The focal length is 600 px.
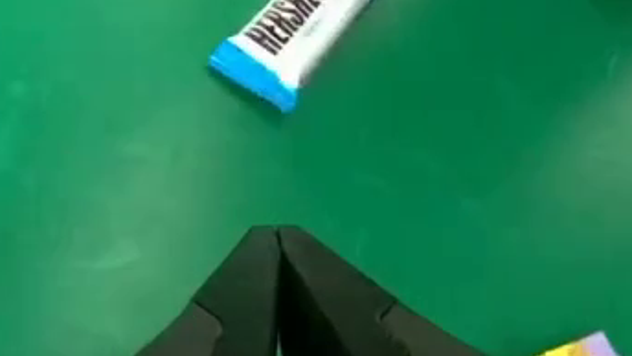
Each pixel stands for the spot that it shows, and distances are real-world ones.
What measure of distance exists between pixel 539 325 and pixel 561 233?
0.140ft

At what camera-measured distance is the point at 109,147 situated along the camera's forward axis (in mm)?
178

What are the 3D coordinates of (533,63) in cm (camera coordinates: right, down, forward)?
(9.8, -5.3, 28.9)

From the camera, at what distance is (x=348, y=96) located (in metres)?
0.230

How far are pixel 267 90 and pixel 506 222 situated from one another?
0.105 m

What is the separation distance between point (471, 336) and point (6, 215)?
152 mm

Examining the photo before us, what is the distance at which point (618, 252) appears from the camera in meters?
0.259

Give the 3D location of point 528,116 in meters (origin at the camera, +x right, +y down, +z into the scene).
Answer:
(0.089, -0.027, 0.271)

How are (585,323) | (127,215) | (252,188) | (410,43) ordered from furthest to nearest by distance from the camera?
(410,43) → (585,323) → (252,188) → (127,215)

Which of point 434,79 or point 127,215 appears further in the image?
point 434,79

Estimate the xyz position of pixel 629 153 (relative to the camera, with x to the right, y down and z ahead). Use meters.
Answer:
(0.139, -0.012, 0.290)

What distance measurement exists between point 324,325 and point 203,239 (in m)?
0.111

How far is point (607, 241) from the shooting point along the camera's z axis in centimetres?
25.9

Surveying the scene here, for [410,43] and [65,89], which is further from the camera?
[410,43]

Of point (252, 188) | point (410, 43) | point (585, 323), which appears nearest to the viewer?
point (252, 188)

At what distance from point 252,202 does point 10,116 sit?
0.262ft

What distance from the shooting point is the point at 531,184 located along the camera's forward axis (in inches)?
9.98

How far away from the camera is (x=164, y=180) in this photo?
0.182 m

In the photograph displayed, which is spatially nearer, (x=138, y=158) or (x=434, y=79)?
(x=138, y=158)

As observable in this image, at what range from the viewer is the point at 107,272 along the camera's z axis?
0.534ft

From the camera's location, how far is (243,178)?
0.195m

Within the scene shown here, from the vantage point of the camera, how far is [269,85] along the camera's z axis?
0.203 metres
